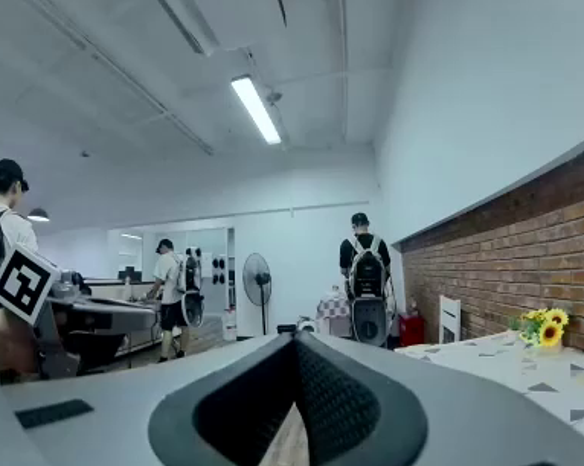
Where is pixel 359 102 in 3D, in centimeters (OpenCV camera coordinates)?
(84.2, -164.3, 259.9)

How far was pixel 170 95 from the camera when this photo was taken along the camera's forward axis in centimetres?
251.8

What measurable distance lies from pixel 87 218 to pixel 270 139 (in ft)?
14.085

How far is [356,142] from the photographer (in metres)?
3.586

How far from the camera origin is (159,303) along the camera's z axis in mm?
2523

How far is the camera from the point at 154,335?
3.104 meters

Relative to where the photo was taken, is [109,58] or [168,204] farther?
[168,204]

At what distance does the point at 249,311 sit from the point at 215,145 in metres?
2.909

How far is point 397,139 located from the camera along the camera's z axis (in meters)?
2.244

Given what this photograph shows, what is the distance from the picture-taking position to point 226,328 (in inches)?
144.21

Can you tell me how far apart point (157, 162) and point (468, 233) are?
16.844 feet

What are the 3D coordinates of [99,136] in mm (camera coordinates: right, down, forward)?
(-3348, -1646, 3163)

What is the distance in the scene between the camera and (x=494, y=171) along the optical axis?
80.1 cm

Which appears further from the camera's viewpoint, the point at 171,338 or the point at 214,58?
the point at 171,338

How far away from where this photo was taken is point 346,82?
7.464 ft

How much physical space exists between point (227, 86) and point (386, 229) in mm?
2946

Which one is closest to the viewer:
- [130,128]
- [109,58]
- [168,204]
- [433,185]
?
[433,185]

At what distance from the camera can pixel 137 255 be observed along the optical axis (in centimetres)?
435.9

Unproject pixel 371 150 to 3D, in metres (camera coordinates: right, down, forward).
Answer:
(1.314, -1.378, 3.572)

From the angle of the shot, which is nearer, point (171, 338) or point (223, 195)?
point (171, 338)

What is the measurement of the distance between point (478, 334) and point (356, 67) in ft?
8.567

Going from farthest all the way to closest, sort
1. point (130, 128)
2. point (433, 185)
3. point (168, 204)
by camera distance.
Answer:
point (168, 204) → point (130, 128) → point (433, 185)

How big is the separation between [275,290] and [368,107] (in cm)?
294.4
